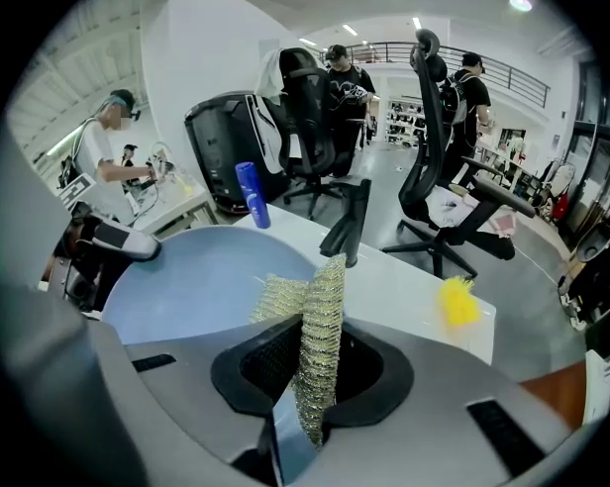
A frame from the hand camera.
| distance from pixel (x=368, y=261) to the scrubber at (x=321, y=319) | 9.7 in. |
| range to pixel (x=398, y=235) | 40.9 in. |
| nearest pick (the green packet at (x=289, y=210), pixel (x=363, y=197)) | No green packet in this image. |
